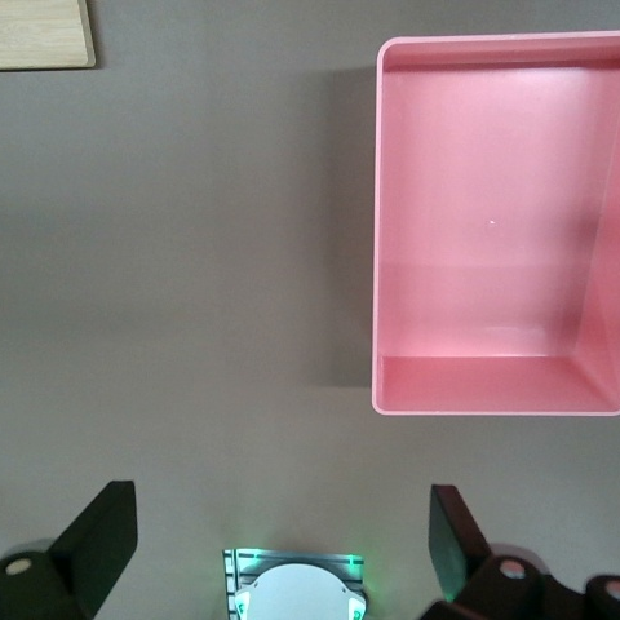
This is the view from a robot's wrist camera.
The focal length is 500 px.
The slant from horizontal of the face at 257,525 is 0°.
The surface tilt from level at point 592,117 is 1°.
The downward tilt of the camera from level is 67°.
